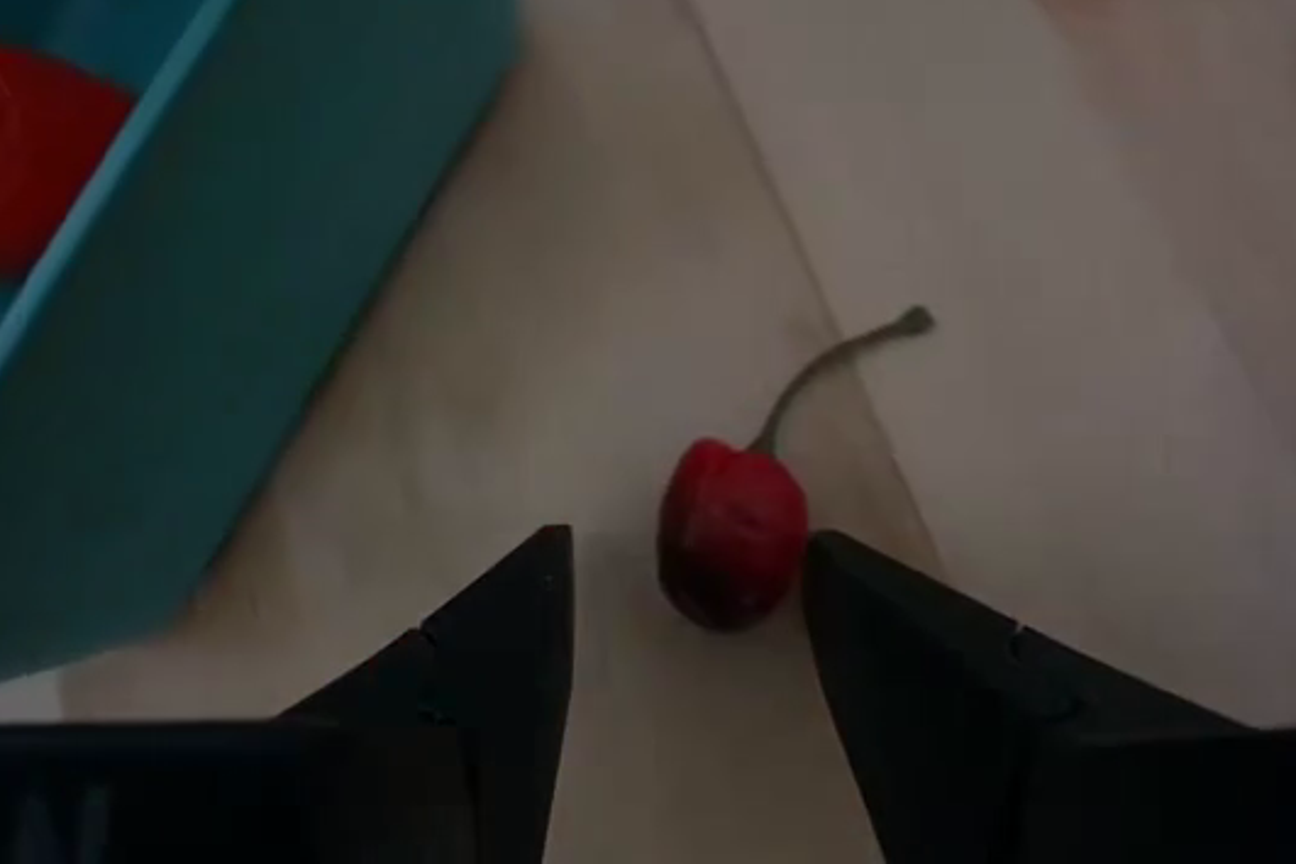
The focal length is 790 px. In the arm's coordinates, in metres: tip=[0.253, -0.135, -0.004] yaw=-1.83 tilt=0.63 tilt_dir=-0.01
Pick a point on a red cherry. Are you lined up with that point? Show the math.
Red cherry: pixel (728, 528)
Spot straight below the gripper: (691, 571)
Offset right in the picture: about 0.006 m
Offset up in the picture: about 0.005 m
Picture right, in the arm's axes = (cos(yaw), sin(yaw)) = (cos(-1.83), sin(-1.83)) = (-0.256, -0.967)
Picture up, in the arm's axes = (-sin(yaw), cos(yaw)) = (0.967, -0.256)
Move = offset right * picture right + offset up * picture up = 0.006 * (-0.256, -0.967) + 0.005 * (0.967, -0.256) = (0.003, -0.007) m
Goal = tip + move = (0.253, -0.135) + (0.003, -0.007) = (0.256, -0.142) m
Distance to move = sqrt(0.003^2 + (-0.007)^2) = 0.008 m
Lined up (within 0.02 m)? 0.008 < 0.02, so yes
